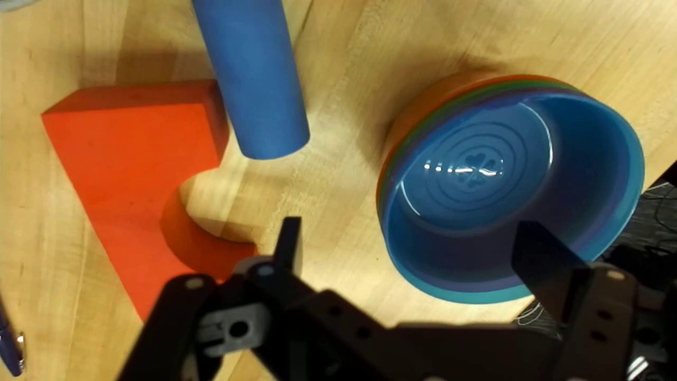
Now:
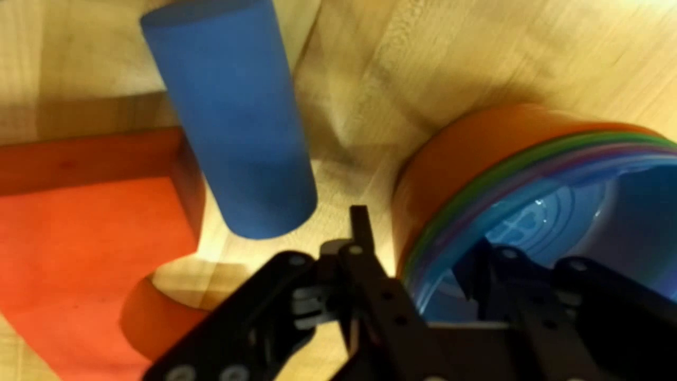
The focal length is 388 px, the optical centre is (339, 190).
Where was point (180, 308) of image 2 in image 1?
[205, 234]
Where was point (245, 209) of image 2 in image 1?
[253, 132]
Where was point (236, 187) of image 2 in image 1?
[247, 114]
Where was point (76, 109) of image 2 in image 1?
[144, 63]
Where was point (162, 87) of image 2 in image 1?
[204, 49]
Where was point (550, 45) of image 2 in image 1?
[494, 26]
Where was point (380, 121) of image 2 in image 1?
[361, 83]
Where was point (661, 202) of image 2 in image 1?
[584, 152]
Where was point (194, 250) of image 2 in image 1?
[218, 165]
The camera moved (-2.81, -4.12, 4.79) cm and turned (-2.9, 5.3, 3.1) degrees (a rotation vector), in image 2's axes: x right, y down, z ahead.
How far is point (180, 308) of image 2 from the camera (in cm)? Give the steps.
Match in image 1: (205, 234)
Lens distortion: small
Corrected for the turn = (205, 234) rotated by (2.9, -5.3, -3.1) degrees = (166, 224)
Disparity in y = 224 − 308 = -84 px
Pixels from centre = 224 − 190 = 34 px
Depth = (focal length × move down − pixels from centre × move ahead) / disparity = (388 × (-4.12) − 34 × 4.79) / (-84) = (-1598.56 − 162.86) / (-84) = -1761.42 / (-84) = 21.0 cm
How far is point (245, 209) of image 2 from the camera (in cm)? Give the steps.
Match in image 1: (253, 132)
Lens distortion: small
Corrected for the turn = (253, 132) rotated by (2.9, -5.3, -3.1) degrees = (210, 116)
Disparity in y = 116 − 209 = -93 px
Pixels from centre = 116 − 190 = -74 px
Depth = (focal length × move down − pixels from centre × move ahead) / disparity = (388 × (-4.12) − (-74) × 4.79) / (-93) = (-1598.56 − (-354.46)) / (-93) = -1244.1 / (-93) = 13.4 cm
